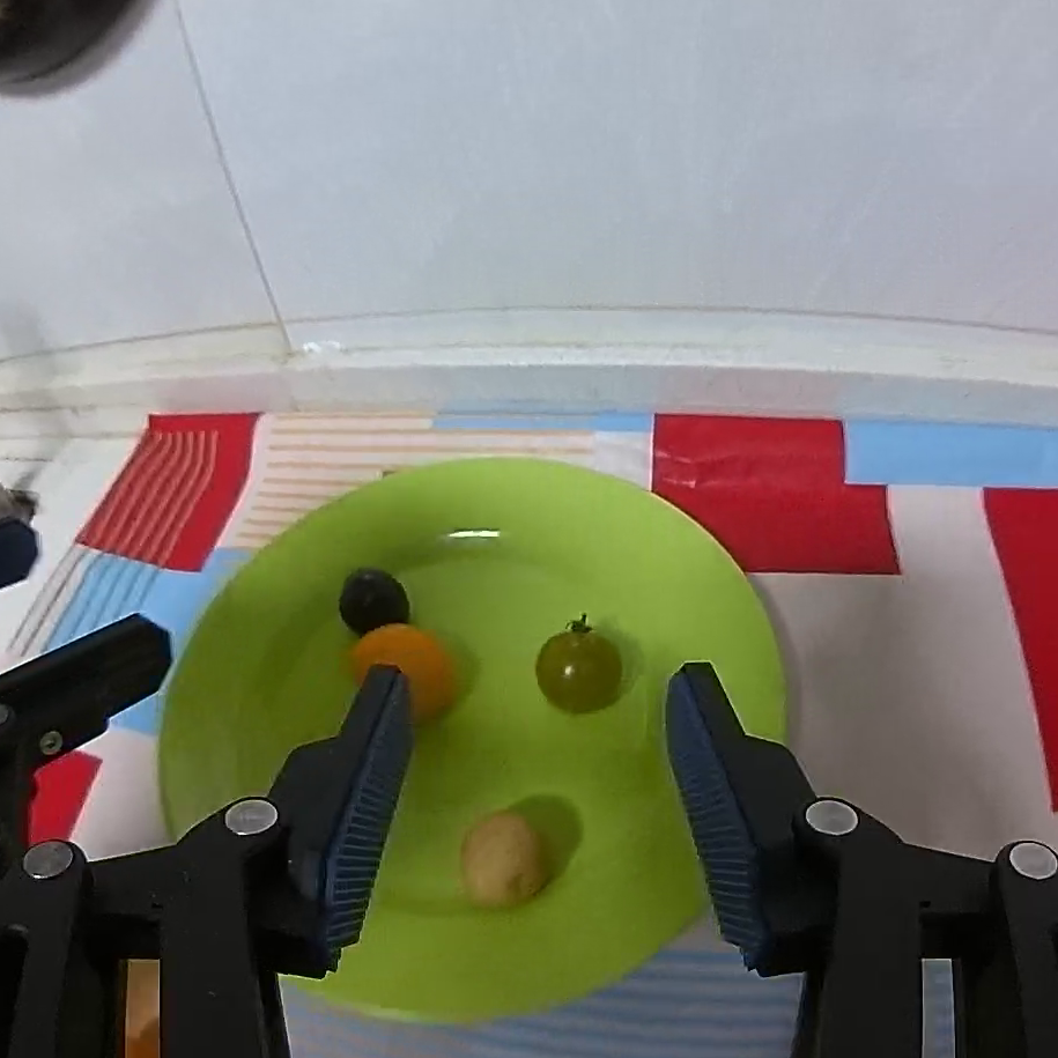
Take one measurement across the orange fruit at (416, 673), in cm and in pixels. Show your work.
Physical size ~ 3.7 cm
Edge pixels: (360, 639), (454, 697)
Size in pixels = sqrt((454 - 360)**2 + (697 - 639)**2) = 110 px
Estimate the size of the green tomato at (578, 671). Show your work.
Physical size ~ 2.7 cm
Edge pixels: (551, 699), (610, 641)
Size in pixels = sqrt((610 - 551)**2 + (699 - 641)**2) = 83 px
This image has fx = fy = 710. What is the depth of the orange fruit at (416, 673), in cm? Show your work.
Distance = focal length * physical size / size in pixels = 710 * 3.7 / 110 = 23.9 cm
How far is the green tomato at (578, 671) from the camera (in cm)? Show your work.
Distance = focal length * physical size / size in pixels = 710 * 2.7 / 83 = 23.1 cm
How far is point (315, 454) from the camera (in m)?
0.339
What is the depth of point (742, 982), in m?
0.163
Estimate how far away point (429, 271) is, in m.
0.308
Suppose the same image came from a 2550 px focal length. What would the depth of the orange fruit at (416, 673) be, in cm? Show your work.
Distance = focal length * physical size / size in pixels = 2550 * 3.7 / 110 = 85.8 cm
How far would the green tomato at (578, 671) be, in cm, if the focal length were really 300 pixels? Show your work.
Distance = focal length * physical size / size in pixels = 300 * 2.7 / 83 = 9.8 cm
